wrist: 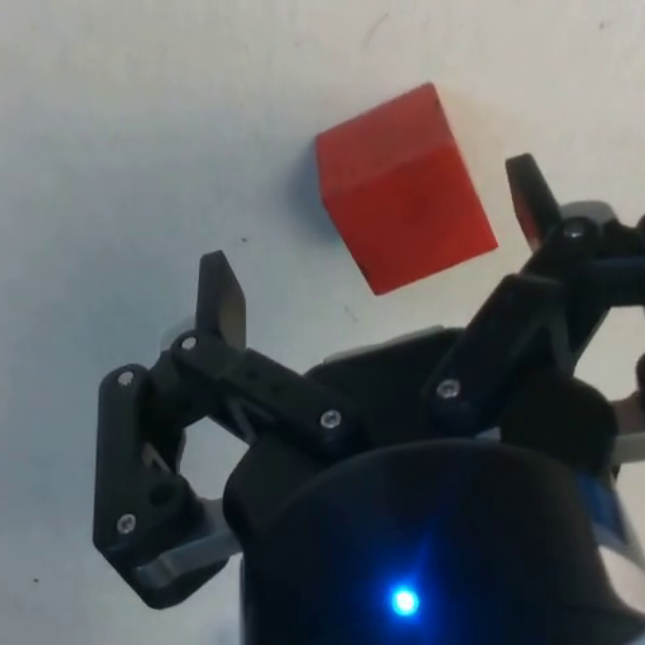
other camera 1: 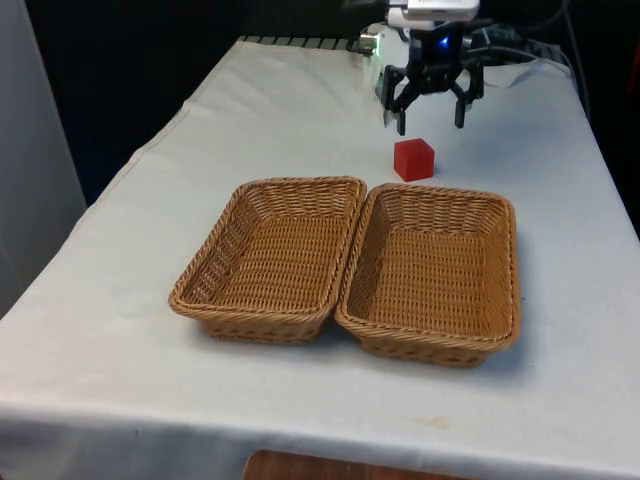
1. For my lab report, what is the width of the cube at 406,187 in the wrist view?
4.9 centimeters
